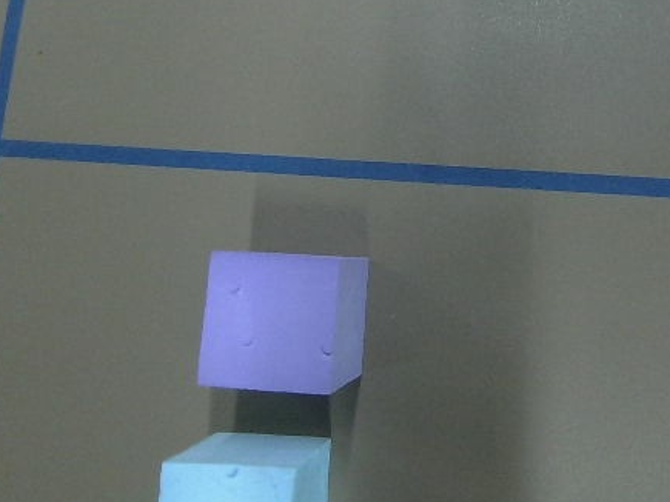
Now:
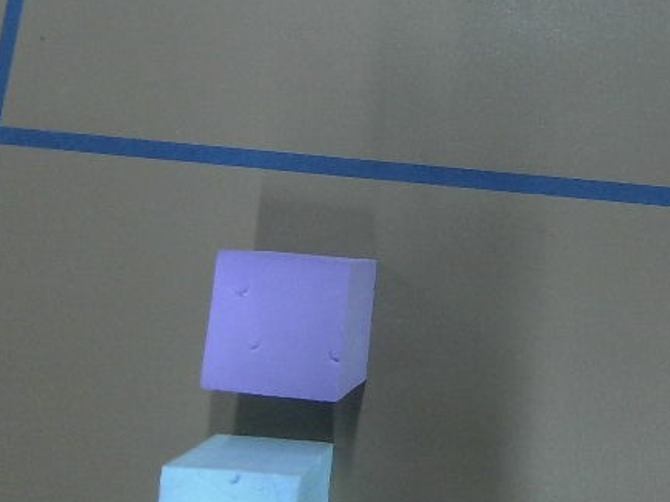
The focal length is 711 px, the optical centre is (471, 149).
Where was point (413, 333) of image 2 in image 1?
[406, 328]
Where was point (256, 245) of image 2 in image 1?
[251, 247]
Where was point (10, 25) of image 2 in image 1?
[9, 40]
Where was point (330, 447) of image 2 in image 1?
[327, 441]
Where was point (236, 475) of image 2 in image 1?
[234, 468]
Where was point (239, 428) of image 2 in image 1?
[239, 426]
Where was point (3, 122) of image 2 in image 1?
[4, 135]
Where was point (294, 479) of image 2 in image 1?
[291, 472]
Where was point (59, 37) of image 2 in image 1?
[56, 51]
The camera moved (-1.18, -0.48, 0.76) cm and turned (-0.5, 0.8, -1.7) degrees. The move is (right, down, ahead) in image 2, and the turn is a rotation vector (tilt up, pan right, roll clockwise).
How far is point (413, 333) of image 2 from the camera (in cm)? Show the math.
In image 1: (406, 328)
Lens distortion: small
Corrected for the turn = (406, 328) rotated by (0.5, -0.8, 1.7) degrees = (391, 320)
Parallax in x = 391 - 413 = -22 px
Pixels from centre = 391 - 471 = -80 px
Depth = (focal length * move right - pixels from centre * move ahead) / parallax = (711 * (-1.18) - (-80) * 0.76) / (-22) = (-838.98 - (-60.8)) / (-22) = -778.18 / (-22) = 35.4 cm
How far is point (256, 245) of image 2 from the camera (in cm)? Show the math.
In image 1: (251, 247)
Lens distortion: small
Corrected for the turn = (251, 247) rotated by (0.5, -0.8, 1.7) degrees = (238, 234)
Parallax in x = 238 - 256 = -18 px
Pixels from centre = 238 - 471 = -233 px
Depth = (focal length * move right - pixels from centre * move ahead) / parallax = (711 * (-1.18) - (-233) * 0.76) / (-18) = (-838.98 - (-177.08)) / (-18) = -661.9 / (-18) = 36.8 cm
